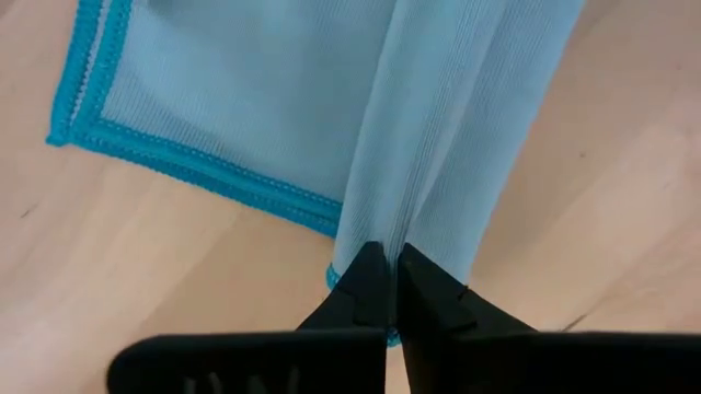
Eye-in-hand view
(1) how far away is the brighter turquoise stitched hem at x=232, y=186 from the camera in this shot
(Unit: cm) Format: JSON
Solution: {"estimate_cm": 12.3}
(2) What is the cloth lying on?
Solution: The cloth is lying on a light wooden surface.
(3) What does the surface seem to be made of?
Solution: Light-coloured wood
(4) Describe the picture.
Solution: A black gripper is at a fold of a pale blue cloth with turquoise edging, which lies on a light wooden surface.
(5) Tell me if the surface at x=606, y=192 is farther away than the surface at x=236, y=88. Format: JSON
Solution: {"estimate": true}
